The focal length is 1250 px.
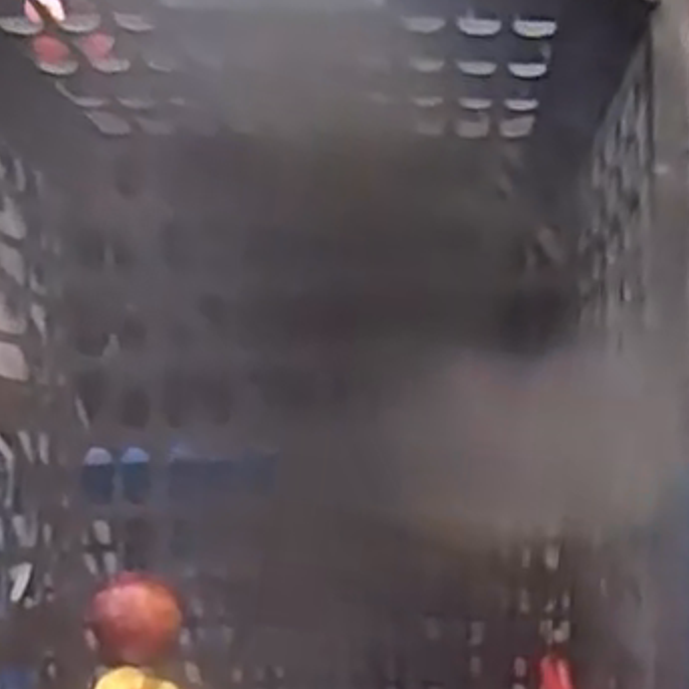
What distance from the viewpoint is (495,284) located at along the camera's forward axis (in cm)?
77.2

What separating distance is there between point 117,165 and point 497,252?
23.9cm

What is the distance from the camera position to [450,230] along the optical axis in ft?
2.541

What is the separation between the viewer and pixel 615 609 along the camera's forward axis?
2.359 ft

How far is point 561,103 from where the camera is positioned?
0.741 m

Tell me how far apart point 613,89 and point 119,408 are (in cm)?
35.5

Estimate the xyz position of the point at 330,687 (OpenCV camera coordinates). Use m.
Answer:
(-0.010, 0.210, 0.758)

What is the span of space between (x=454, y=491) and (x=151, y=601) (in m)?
0.196

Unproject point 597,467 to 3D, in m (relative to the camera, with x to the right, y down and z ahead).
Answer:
(0.153, 0.073, 0.748)

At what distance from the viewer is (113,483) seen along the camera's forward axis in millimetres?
789

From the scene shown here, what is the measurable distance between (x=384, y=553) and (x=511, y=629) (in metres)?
0.093

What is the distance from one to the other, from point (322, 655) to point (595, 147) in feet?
1.139

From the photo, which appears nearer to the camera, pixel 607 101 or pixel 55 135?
pixel 607 101

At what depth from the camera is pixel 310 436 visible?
0.792 metres

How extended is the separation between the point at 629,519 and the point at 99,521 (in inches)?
12.77

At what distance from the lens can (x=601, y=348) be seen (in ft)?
2.470

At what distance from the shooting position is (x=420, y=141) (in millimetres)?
770

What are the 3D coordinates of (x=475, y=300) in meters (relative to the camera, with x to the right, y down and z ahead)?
(0.080, -0.027, 0.776)

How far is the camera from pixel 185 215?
810mm

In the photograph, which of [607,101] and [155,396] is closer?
[607,101]
